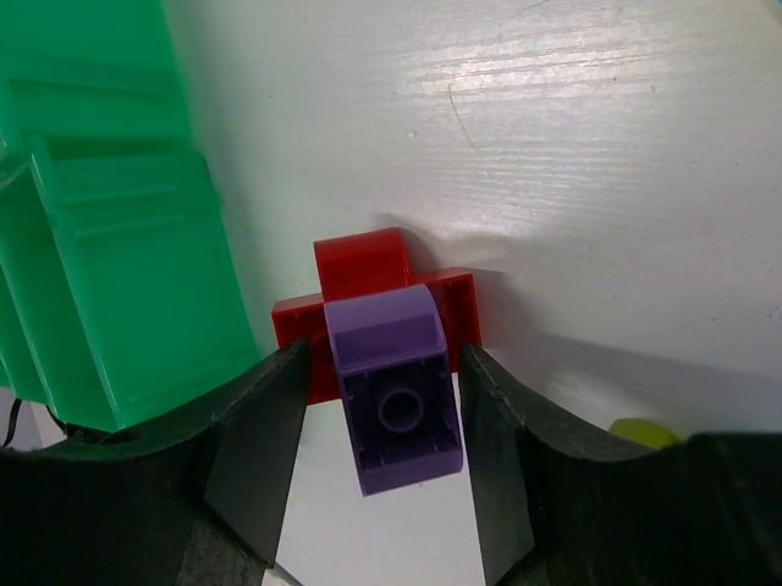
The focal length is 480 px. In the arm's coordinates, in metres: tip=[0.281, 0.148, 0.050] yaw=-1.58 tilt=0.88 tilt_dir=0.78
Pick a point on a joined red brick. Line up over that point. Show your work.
Joined red brick: pixel (361, 263)
Going straight down, the gripper lands at: (383, 350)
Error right in the picture ~ -0.018 m
Error up in the picture ~ 0.023 m
Picture right, in the arm's axes = (cos(yaw), sin(yaw)) = (cos(-1.58), sin(-1.58)) = (-0.009, -1.000)
Picture up, in the arm's axes = (-sin(yaw), cos(yaw)) = (1.000, -0.009)
Move = error right * picture right + error up * picture up = -0.018 * (-0.009, -1.000) + 0.023 * (1.000, -0.009) = (0.023, 0.018) m
Target = tip + move = (0.281, 0.148) + (0.023, 0.018) = (0.304, 0.166) m
Length of the move = sqrt(0.023**2 + 0.018**2) = 0.029 m
Lined up before the move (within 0.02 m)? 0.029 >= 0.02, so no
